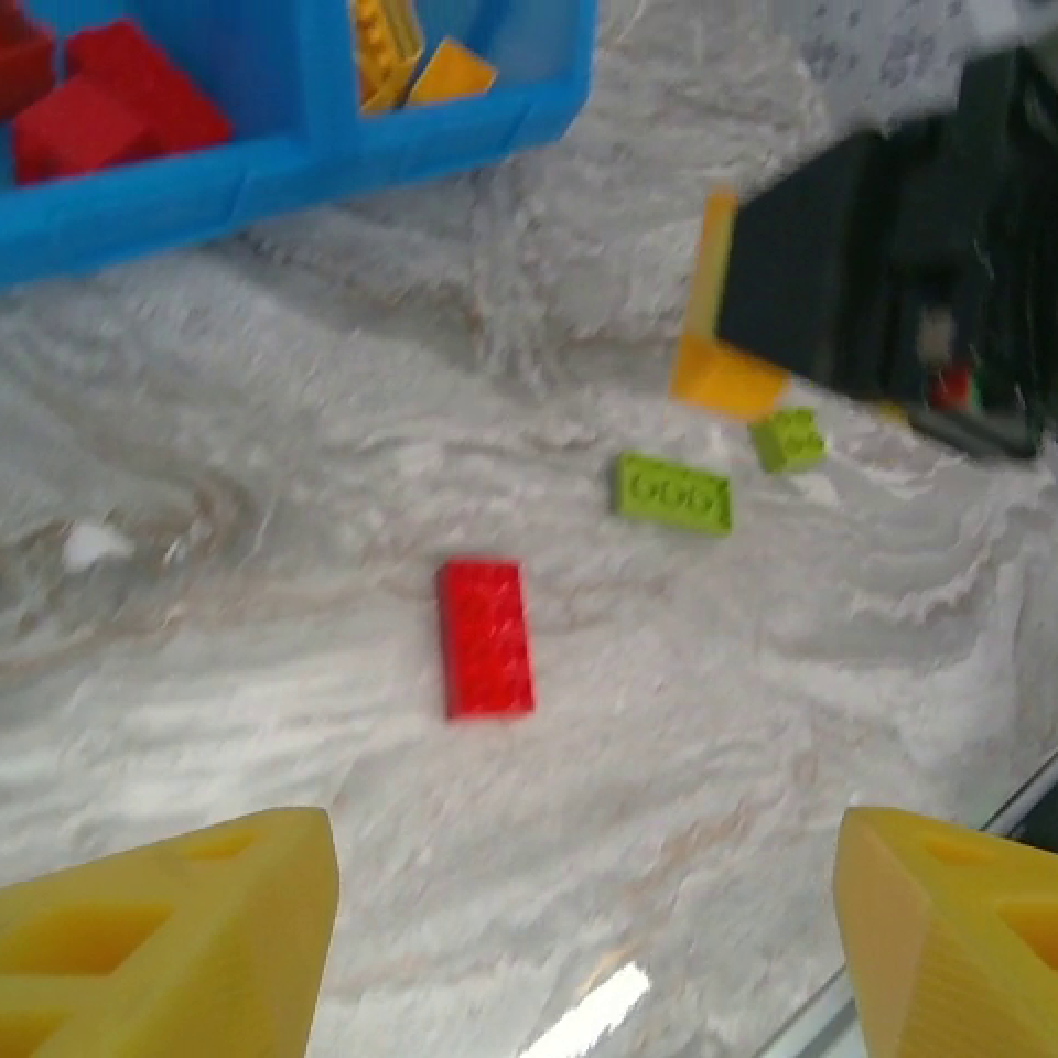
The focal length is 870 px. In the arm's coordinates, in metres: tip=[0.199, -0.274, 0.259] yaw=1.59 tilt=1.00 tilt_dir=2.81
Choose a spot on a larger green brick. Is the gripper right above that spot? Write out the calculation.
Larger green brick: at (673, 490)
Going straight down, the gripper lands at: (245, 922)
Offset right in the picture ~ 0.170 m
Offset up in the picture ~ 0.201 m
Picture right, in the arm's axes = (cos(yaw), sin(yaw)) = (cos(1.59), sin(1.59)) = (-0.019, 1.000)
Picture up, in the arm's axes = (-sin(yaw), cos(yaw)) = (-1.000, -0.019)
Move = offset right * picture right + offset up * picture up = 0.170 * (-0.019, 1.000) + 0.201 * (-1.000, -0.019) = (-0.204, 0.166) m
New position = tip + move = (0.199, -0.274) + (-0.204, 0.166) = (-0.005, -0.108) m
Length of the move = sqrt((-0.204)**2 + 0.166**2) = 0.263 m
Lined up (within 0.02 m)? 0.263 >= 0.02, so no
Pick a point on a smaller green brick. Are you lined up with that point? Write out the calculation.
Smaller green brick: at (787, 439)
Going straight down, the gripper lands at: (245, 922)
Offset right in the picture ~ 0.237 m
Offset up in the picture ~ 0.243 m
Picture right, in the arm's axes = (cos(yaw), sin(yaw)) = (cos(1.59), sin(1.59)) = (-0.019, 1.000)
Picture up, in the arm's axes = (-sin(yaw), cos(yaw)) = (-1.000, -0.019)
Move = offset right * picture right + offset up * picture up = 0.237 * (-0.019, 1.000) + 0.243 * (-1.000, -0.019) = (-0.248, 0.232) m
New position = tip + move = (0.199, -0.274) + (-0.248, 0.232) = (-0.049, -0.042) m
Length of the move = sqrt((-0.248)**2 + 0.232**2) = 0.340 m
Lined up (within 0.02 m)? 0.340 >= 0.02, so no
